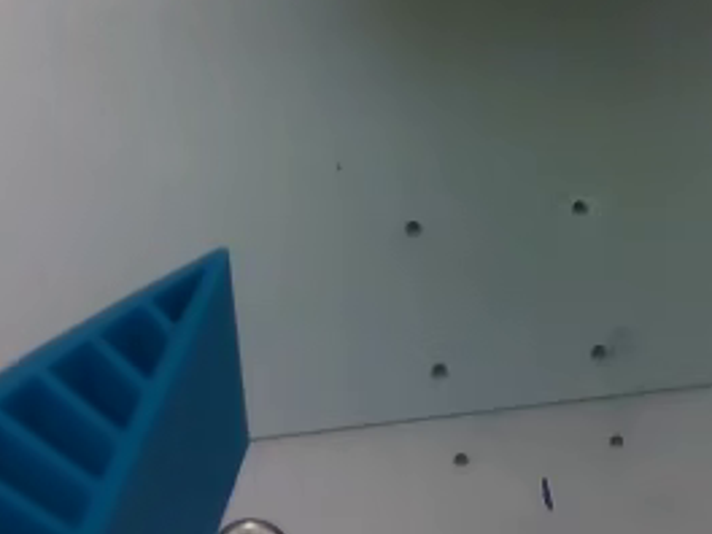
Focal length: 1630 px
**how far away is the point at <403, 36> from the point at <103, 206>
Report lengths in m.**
0.075 metres

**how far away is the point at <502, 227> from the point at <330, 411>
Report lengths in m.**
0.062 metres

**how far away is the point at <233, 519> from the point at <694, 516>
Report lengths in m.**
0.109 metres

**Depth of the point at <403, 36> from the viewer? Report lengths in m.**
0.333 metres

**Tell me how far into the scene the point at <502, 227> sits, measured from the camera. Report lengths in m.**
0.353 metres

